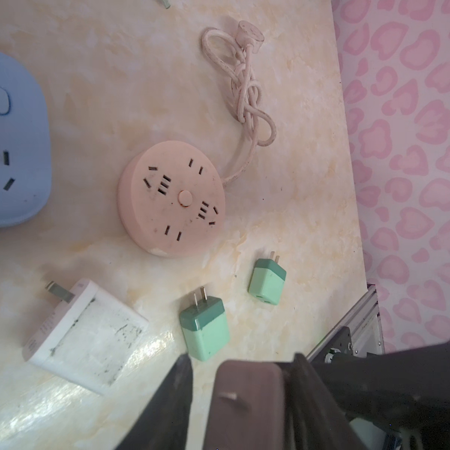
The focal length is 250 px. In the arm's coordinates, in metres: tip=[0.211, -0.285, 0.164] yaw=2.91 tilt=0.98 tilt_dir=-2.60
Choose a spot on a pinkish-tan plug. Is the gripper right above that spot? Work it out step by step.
Pinkish-tan plug: at (246, 394)
Going straight down, the gripper lands at: (113, 319)
Error right in the image ≈ -0.016 m, after correcting for the viewing angle (in raw pixels, the point is right of the landing spot)
Error up in the image ≈ 0.000 m
Image right, in the arm's axes = (cos(yaw), sin(yaw)) = (cos(2.91), sin(2.91)) = (-0.973, 0.230)
Image up, in the arm's axes = (-sin(yaw), cos(yaw)) = (-0.230, -0.973)
Move = error right * image right + error up * image up = -0.016 * (-0.973, 0.230) + 0.000 * (-0.230, -0.973) = (0.016, -0.004) m
Goal = tip + move = (0.211, -0.285) + (0.016, -0.004) = (0.227, -0.289) m
Distance to move = sqrt(0.016^2 + (-0.004)^2) = 0.016 m
Lined up (within 0.02 m)? 0.016 < 0.02, so yes
